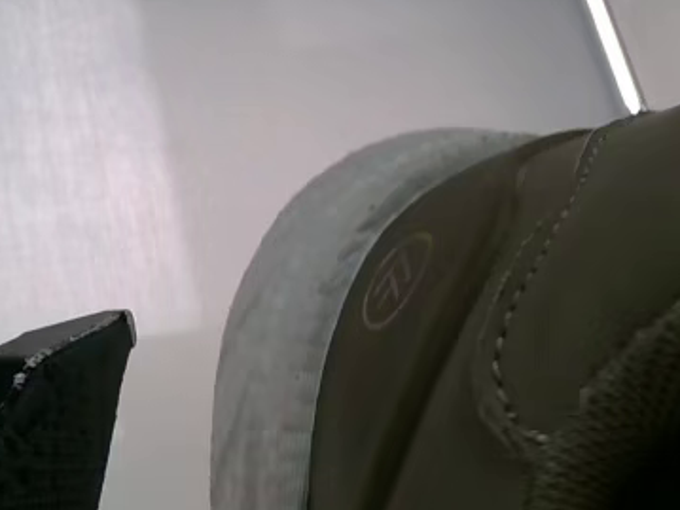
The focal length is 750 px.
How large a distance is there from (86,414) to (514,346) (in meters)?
0.05

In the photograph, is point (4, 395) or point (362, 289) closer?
point (4, 395)

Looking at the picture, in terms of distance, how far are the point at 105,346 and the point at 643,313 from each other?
0.06 m

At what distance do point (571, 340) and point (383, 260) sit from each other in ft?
0.17

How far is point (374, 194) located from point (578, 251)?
6.5 cm

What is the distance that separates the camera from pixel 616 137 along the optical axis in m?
0.07

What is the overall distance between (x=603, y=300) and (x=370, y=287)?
0.05 meters

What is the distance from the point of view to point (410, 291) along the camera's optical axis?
0.323 feet

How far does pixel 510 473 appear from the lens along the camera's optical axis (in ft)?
0.20

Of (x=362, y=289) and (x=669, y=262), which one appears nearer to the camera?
(x=669, y=262)

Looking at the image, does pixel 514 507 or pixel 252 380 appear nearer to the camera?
pixel 514 507

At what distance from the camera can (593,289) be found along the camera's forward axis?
0.207 ft

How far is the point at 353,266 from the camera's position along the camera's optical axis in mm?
120

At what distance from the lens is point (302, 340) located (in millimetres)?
118

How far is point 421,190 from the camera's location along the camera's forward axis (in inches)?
4.89

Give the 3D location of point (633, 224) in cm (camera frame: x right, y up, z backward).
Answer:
(2.5, 0.3, -6.4)

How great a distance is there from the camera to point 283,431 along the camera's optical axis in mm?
111

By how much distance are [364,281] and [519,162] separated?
0.03 meters

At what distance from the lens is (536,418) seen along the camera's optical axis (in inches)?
2.38

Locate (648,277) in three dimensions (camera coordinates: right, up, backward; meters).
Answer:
(0.025, -0.002, -0.060)

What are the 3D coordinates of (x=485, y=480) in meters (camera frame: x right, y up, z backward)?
(0.012, -0.019, -0.063)
